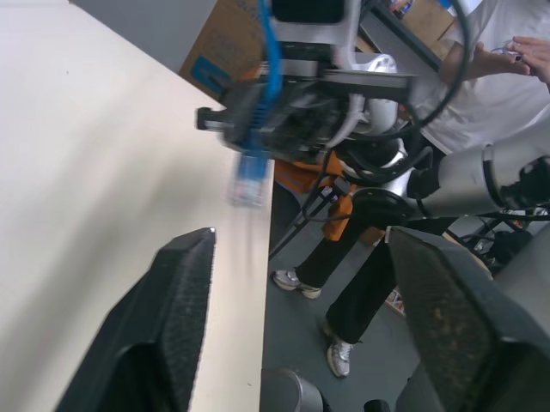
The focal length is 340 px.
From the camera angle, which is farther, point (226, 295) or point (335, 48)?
point (226, 295)

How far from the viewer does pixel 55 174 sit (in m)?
0.274

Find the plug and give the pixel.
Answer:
[249,178]

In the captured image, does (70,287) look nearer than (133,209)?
Yes

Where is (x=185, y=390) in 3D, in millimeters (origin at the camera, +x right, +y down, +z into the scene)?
(-19, 38, 70)

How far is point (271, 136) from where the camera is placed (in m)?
0.151

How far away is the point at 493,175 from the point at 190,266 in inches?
13.13

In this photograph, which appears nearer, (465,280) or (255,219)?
(465,280)

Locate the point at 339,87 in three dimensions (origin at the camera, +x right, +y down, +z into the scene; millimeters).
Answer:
(36, -67, 188)

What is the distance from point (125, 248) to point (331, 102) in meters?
0.191

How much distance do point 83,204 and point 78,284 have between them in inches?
3.01

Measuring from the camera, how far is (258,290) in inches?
12.95

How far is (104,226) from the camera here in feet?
0.883

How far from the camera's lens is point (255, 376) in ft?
0.845

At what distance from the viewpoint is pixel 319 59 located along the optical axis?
199 mm

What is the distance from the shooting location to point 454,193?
0.348m

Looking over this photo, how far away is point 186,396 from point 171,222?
0.262 m

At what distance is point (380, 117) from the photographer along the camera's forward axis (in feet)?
0.957
